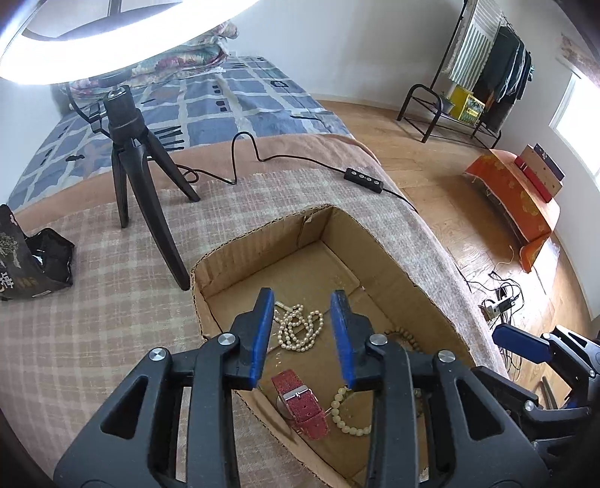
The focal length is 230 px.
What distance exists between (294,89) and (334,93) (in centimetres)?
100.5

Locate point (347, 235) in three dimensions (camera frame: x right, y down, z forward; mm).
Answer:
(51, -1, 247)

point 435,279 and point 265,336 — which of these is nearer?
point 265,336

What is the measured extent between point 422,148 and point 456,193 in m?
0.448

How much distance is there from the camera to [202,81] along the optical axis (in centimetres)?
64.1

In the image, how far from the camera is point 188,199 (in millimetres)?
292

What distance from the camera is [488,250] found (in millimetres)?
873

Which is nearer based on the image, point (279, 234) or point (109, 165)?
point (279, 234)

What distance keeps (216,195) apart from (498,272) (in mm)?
1199

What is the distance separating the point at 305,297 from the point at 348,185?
21.3 centimetres

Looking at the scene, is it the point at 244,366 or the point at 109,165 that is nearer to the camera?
the point at 244,366

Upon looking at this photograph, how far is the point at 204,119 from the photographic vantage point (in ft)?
1.522

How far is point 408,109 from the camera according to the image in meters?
1.671

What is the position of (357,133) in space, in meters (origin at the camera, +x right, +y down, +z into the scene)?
(0.337, -0.607, 1.239)

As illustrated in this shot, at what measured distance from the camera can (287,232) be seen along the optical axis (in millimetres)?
233

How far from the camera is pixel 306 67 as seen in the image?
1.240 metres

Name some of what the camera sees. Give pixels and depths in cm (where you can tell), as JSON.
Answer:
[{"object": "open cardboard box", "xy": [262, 240], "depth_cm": 21.6}, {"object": "red watch strap", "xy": [300, 404], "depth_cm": 12.8}, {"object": "black tripod", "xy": [135, 165], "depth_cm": 14.8}, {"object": "cream bead bracelet", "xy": [346, 413]}, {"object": "white pearl necklace", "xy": [297, 330]}, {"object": "black bag", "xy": [26, 258]}]

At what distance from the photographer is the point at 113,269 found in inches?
8.23
